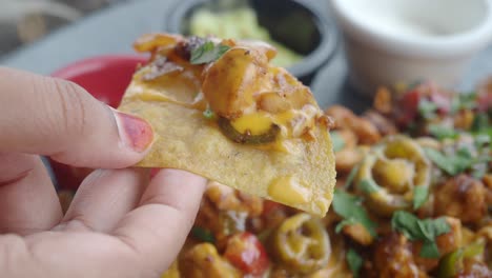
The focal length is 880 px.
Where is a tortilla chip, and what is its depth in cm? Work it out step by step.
Location: (230, 157)
Endpoints: (121, 104), (331, 193)
Size in pixels = √((331 - 121)² + (193 - 104)²) = 228 px
Actual size ≈ 6.5 cm
Depth = focal length × actual size / size in pixels = 880 × 6.5 / 228 = 25.1 cm
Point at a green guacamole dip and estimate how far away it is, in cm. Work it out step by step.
Location: (239, 31)
Endpoints: (193, 13), (302, 57)
Size in pixels = √((302 - 193)² + (57 - 13)²) = 118 px
Actual size ≈ 6.0 cm
Depth = focal length × actual size / size in pixels = 880 × 6.0 / 118 = 44.7 cm
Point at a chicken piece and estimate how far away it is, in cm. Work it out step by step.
Location: (234, 81)
Endpoints: (213, 111), (258, 51)
Size in pixels = √((258 - 213)² + (111 - 51)²) = 75 px
Actual size ≈ 2.1 cm
Depth = focal length × actual size / size in pixels = 880 × 2.1 / 75 = 24.6 cm
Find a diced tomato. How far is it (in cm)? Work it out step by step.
Location: (247, 254)
Endpoints: (229, 238), (265, 270)
Size in pixels = √((265 - 229)² + (270 - 238)²) = 48 px
Actual size ≈ 1.6 cm
Depth = focal length × actual size / size in pixels = 880 × 1.6 / 48 = 29.3 cm
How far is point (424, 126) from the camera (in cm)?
37.3
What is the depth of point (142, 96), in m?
0.268
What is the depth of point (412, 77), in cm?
41.4
